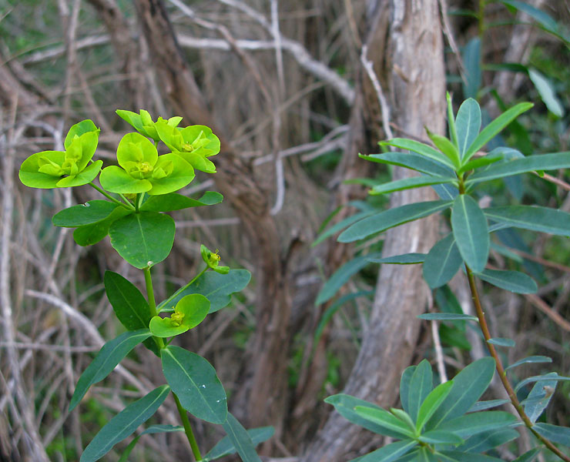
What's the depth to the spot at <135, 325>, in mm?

~221 mm

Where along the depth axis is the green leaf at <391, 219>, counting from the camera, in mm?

~213 mm

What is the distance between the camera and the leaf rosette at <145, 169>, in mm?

~198 mm

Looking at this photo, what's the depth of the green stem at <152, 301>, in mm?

~217 mm

